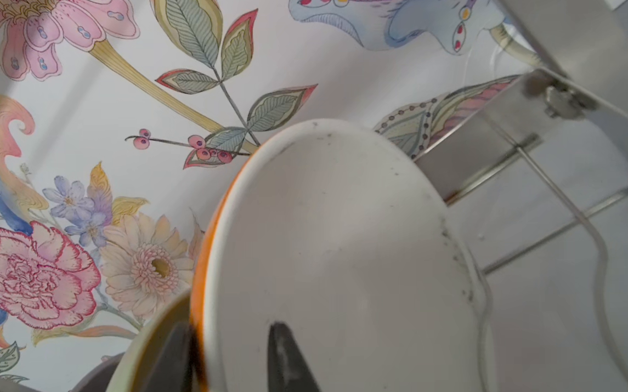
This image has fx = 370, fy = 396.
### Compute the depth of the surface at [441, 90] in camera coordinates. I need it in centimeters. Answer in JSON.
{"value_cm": 28.7}

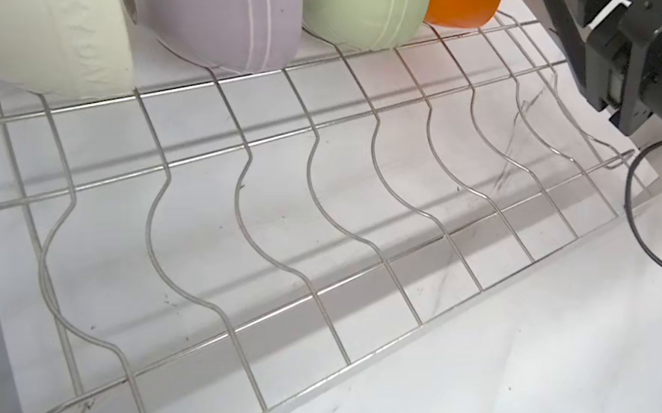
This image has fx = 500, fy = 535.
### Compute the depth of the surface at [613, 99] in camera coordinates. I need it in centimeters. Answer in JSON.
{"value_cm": 21.6}

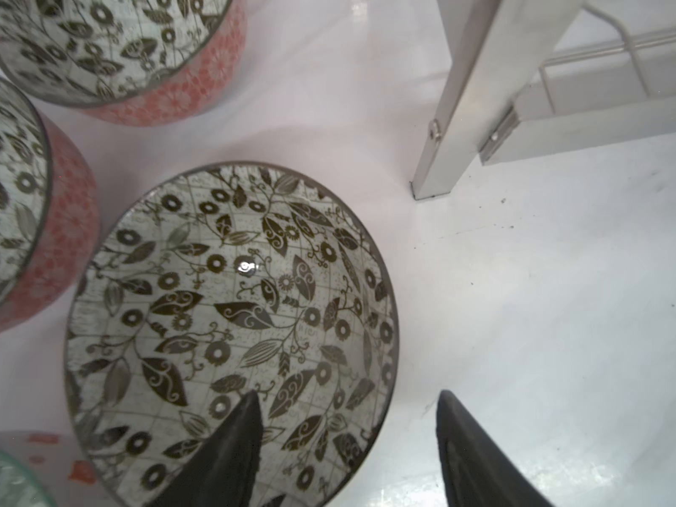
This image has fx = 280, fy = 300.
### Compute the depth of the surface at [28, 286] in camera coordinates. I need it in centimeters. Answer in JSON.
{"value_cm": 11.9}

